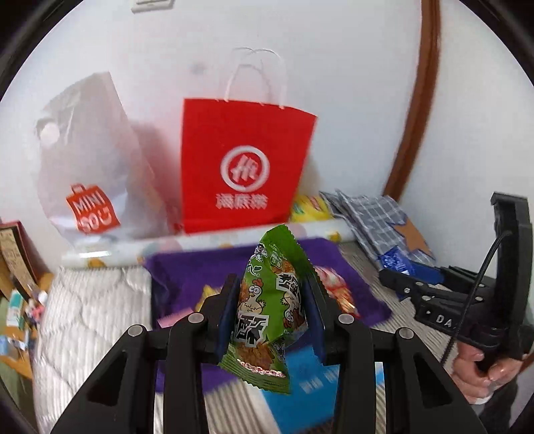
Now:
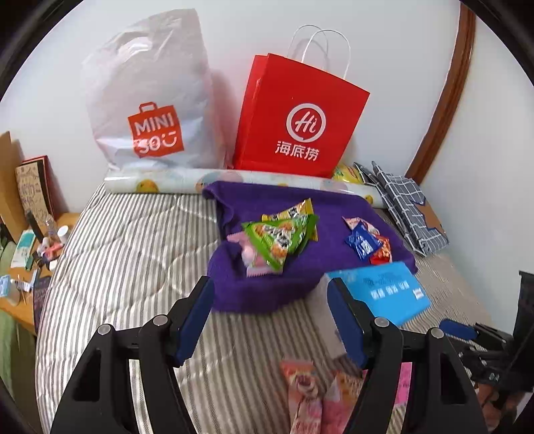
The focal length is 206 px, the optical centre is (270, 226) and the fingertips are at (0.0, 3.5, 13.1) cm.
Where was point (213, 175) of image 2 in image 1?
[152, 247]
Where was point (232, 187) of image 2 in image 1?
[170, 259]
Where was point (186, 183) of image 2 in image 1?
[128, 258]
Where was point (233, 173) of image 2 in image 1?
[172, 242]
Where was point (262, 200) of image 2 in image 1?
[202, 268]
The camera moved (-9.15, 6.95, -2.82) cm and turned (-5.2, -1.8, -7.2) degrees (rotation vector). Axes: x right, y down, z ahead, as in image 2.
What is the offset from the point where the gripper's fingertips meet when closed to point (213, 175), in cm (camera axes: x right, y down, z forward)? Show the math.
Same point in image 1: (152, 247)
Lens distortion: too large to triangulate
Estimated depth ≈ 33.4 cm
Right of the camera ≈ -9.7 cm
Down from the camera ≈ -8.7 cm
Offset = (right, down, depth) − fingertips = (-9.7, -8.7, 33.4) − (0.0, 3.5, 13.1) = (-9.7, -12.2, 20.3) cm
Would closing now pinch that exact spot? no
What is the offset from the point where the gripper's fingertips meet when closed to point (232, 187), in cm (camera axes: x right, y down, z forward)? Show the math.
Same point in image 1: (170, 259)
Lens distortion: too large to triangulate
Estimated depth ≈ 34.1 cm
Right of the camera ≈ -6.4 cm
Down from the camera ≈ -6.7 cm
Offset = (right, down, depth) − fingertips = (-6.4, -6.7, 34.1) − (0.0, 3.5, 13.1) = (-6.4, -10.2, 21.0) cm
Would closing now pinch that exact spot? no
